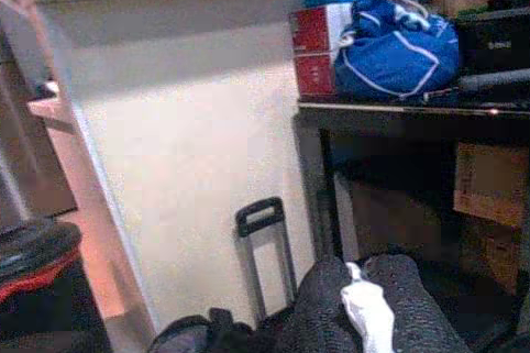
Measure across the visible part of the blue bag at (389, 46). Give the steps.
Physical size ≈ 27.0 cm
Opposite edges: (340, 39), (458, 56)
Size in the image = √((458 - 340)² + (56 - 39)²) = 119 px
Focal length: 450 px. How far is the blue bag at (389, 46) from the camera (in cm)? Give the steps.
Depth = focal length × physical size / size in the image = 450 × 27.0 / 119 = 102.1 cm
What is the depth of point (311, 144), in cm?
116.8
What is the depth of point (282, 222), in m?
1.20
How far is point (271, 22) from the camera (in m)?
1.11
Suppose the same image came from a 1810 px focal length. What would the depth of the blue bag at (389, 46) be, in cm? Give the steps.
Depth = focal length × physical size / size in the image = 1810 × 27.0 / 119 = 410.7 cm
